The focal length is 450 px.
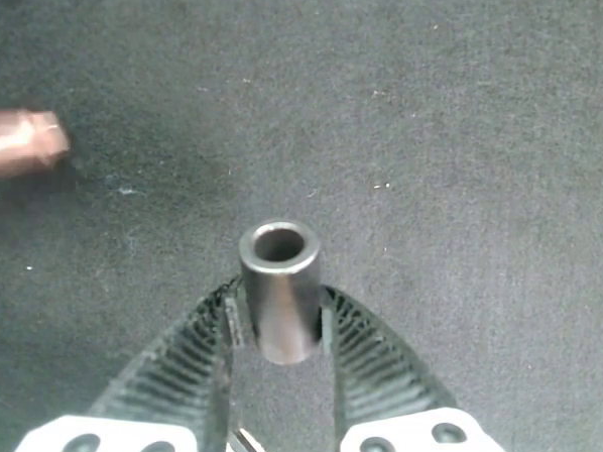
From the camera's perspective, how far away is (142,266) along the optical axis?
0.170 metres

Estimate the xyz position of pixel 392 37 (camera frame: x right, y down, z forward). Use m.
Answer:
(0.033, -0.067, 0.162)

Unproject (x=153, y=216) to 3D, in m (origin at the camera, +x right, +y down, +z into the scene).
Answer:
(-0.054, -0.003, 0.167)

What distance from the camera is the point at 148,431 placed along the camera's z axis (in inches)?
2.94

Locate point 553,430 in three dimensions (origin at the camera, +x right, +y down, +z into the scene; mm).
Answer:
(113, 92, 203)

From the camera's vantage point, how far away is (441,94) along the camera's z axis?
0.168 meters

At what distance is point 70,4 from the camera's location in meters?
0.150

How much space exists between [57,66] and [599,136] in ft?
0.657

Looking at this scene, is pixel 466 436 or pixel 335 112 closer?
pixel 466 436

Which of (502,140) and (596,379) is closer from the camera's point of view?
(502,140)

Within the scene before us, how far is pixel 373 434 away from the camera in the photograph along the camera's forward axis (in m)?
0.075

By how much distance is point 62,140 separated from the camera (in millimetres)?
158

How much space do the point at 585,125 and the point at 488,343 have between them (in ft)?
0.313

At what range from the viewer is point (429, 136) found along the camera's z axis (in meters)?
0.170

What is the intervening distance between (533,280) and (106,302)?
169 millimetres

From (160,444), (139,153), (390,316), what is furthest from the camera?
(390,316)

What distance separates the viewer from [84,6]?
0.495 ft

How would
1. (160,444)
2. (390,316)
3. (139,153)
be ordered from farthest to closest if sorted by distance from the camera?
(390,316) → (139,153) → (160,444)

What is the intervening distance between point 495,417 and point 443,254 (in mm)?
80

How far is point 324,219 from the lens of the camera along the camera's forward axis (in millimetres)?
173

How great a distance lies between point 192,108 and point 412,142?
0.267 feet

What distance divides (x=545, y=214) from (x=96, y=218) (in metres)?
0.172

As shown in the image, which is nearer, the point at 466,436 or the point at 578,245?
the point at 466,436
